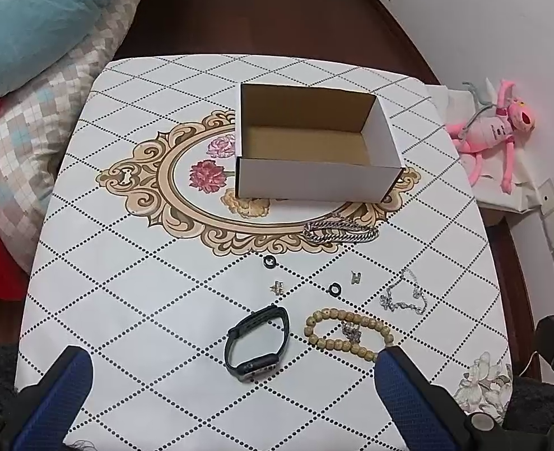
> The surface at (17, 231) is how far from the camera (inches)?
14.4 in
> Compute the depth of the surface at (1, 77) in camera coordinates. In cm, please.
33.3 cm
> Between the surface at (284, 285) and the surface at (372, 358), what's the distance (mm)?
116 mm
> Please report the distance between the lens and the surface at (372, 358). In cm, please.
31.2 cm
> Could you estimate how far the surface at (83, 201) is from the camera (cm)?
35.5 cm
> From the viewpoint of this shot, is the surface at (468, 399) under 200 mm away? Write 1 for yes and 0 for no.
0
